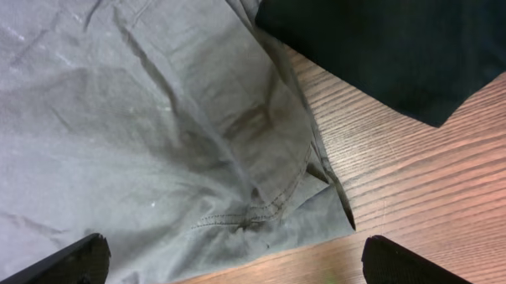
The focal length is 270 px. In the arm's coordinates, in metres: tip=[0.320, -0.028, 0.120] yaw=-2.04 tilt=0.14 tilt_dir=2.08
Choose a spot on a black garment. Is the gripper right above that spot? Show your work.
Black garment: pixel (372, 42)
Spot straight below the gripper: (249, 109)
Gap right in the picture ≈ 0.074 m
Gap up in the picture ≈ 0.050 m
Picture right, in the arm's axes = (cos(yaw), sin(yaw)) = (cos(-2.04), sin(-2.04)) = (-0.452, -0.892)
Picture up, in the arm's axes = (-sin(yaw), cos(yaw)) = (0.892, -0.452)
Move = gap right × picture right + gap up × picture up = 0.074 × (-0.452, -0.892) + 0.050 × (0.892, -0.452) = (0.011, -0.089) m
Goal = tip + move = (0.320, -0.028) + (0.011, -0.089) = (0.331, -0.117) m
Length of the move = √(0.011² + (-0.089)²) = 0.090 m
Lined up (within 0.02 m)? 0.090 ≥ 0.02, so no
